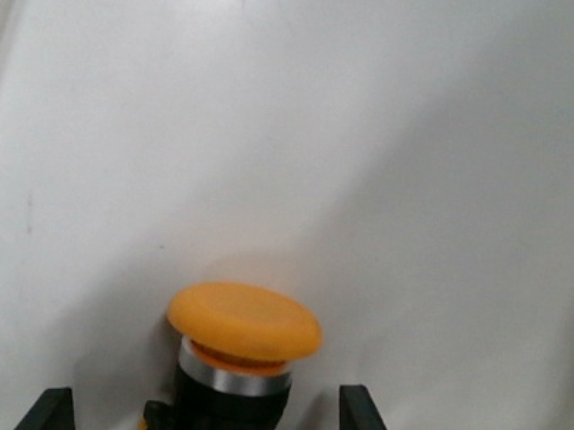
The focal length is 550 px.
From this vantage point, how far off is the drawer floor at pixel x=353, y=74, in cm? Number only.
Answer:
15.2
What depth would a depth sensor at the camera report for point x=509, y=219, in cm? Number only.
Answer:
16.3
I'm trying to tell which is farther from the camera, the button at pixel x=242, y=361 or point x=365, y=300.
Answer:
point x=365, y=300
